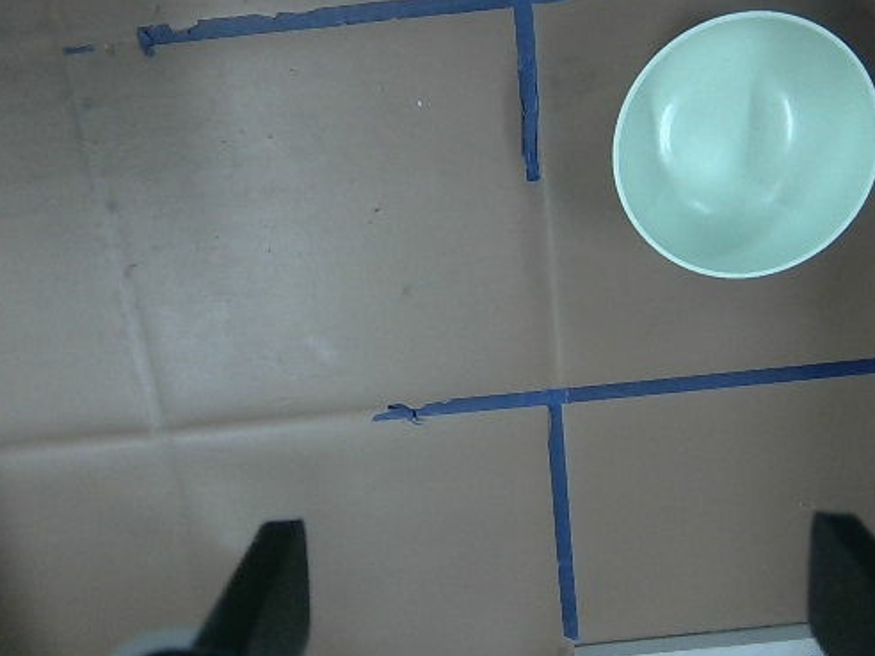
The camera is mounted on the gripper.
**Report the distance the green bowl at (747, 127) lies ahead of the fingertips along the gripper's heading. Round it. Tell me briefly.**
The green bowl is 0.31 m ahead.

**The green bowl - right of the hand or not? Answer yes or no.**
Yes

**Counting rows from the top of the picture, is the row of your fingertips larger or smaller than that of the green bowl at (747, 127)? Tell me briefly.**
The row number is larger for the fingertips.

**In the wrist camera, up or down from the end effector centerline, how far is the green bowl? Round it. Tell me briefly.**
Go 0.09 m up.

